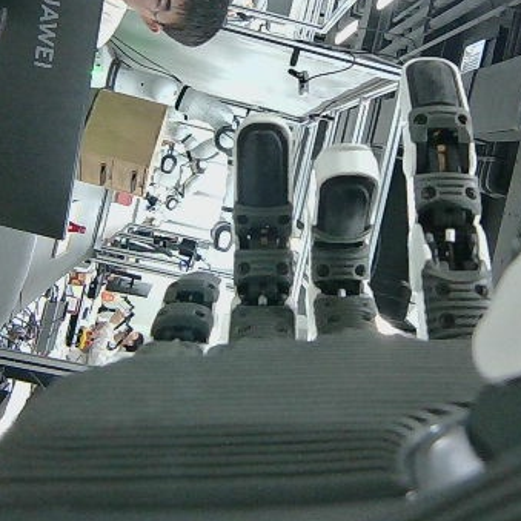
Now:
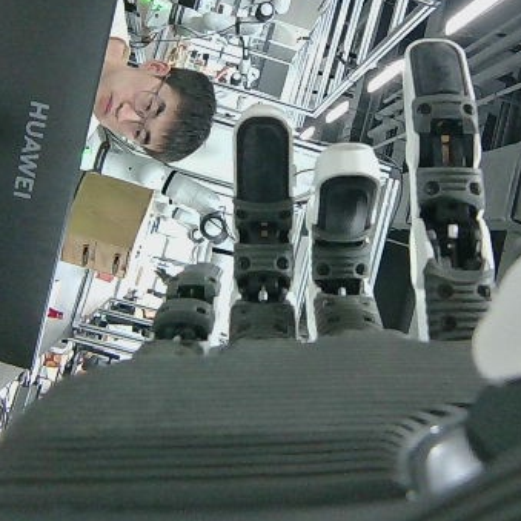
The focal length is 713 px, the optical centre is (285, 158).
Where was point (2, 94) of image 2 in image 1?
out of view
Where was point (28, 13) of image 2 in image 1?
out of view
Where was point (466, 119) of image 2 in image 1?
moved
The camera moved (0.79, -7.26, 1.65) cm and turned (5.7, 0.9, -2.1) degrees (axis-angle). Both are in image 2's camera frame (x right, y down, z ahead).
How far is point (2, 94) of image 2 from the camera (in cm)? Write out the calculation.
Same point in image 1: out of view, so can't triangulate
Depth by eye ≈ 72.8 cm
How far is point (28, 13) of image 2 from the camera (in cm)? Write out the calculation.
Same point in image 1: out of view, so can't triangulate
Depth by eye ≈ 70.7 cm
